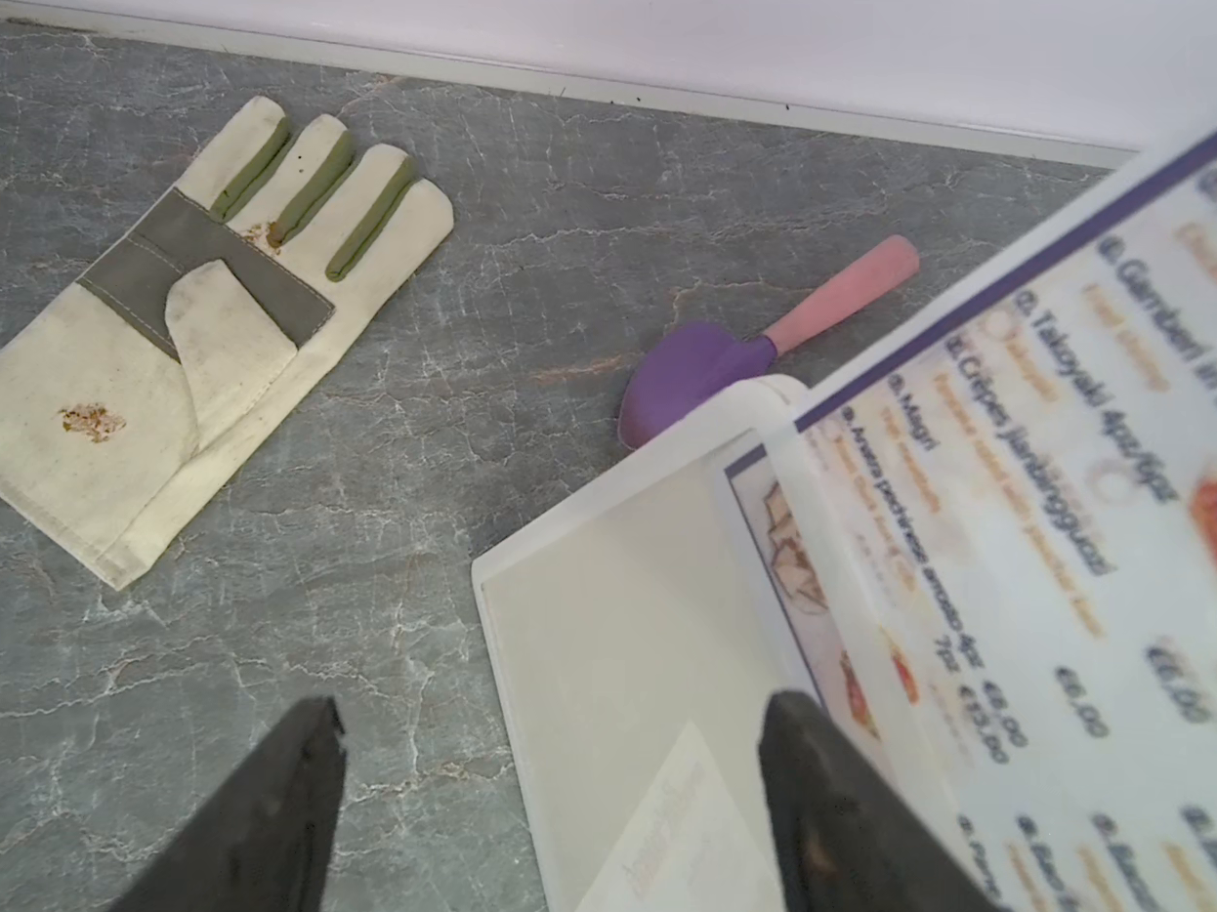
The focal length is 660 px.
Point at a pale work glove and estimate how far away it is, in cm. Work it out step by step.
Position in the image: (190, 352)
Edge pixels: (112, 247), (292, 409)
Apparent size = sqrt((292 - 112)^2 + (409 - 247)^2) = 242 px
Physical size ≈ 13.4 cm
Distance from the camera = focal length * physical size / apparent size = 660 * 13.4 / 242 = 36.5 cm
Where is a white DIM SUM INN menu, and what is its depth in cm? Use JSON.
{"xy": [1165, 444], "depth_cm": 10.0}
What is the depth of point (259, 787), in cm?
7.4
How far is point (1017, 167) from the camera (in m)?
0.489
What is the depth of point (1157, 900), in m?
0.096
